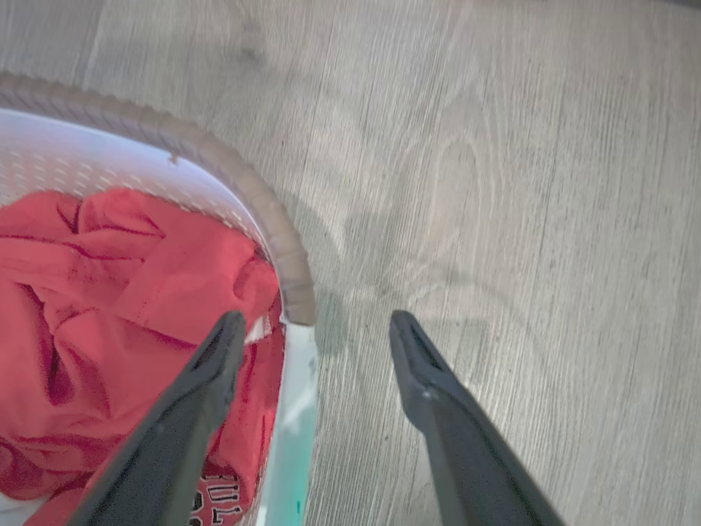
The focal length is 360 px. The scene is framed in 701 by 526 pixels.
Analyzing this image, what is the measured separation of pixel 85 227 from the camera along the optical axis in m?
0.18

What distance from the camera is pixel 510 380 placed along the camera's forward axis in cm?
27.4

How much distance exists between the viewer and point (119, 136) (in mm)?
129

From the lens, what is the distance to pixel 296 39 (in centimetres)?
27.0

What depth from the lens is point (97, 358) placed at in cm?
17.9

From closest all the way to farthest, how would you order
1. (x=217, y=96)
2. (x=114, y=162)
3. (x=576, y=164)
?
(x=114, y=162) < (x=217, y=96) < (x=576, y=164)

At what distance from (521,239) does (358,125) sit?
0.15 meters

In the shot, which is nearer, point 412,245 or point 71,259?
point 71,259

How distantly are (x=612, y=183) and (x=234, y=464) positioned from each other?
1.071 feet

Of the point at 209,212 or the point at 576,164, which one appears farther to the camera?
the point at 576,164

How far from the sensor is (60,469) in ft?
0.65

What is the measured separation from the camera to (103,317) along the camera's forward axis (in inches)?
7.02

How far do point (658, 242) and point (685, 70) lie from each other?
0.14 meters

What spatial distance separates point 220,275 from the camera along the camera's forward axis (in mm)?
166

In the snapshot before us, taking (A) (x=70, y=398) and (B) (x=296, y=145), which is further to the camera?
(B) (x=296, y=145)

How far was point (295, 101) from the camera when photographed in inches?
10.56

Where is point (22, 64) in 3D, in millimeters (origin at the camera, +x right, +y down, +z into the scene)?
(-258, -157, 248)

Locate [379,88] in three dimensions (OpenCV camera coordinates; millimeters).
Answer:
(21, -132, 275)

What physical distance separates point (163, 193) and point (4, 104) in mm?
68

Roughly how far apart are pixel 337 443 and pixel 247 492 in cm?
7.9

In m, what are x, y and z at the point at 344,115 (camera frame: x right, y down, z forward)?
(-0.005, -0.112, 0.272)

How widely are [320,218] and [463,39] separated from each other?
177 mm

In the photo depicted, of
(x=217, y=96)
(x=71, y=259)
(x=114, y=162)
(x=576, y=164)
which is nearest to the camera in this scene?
(x=114, y=162)
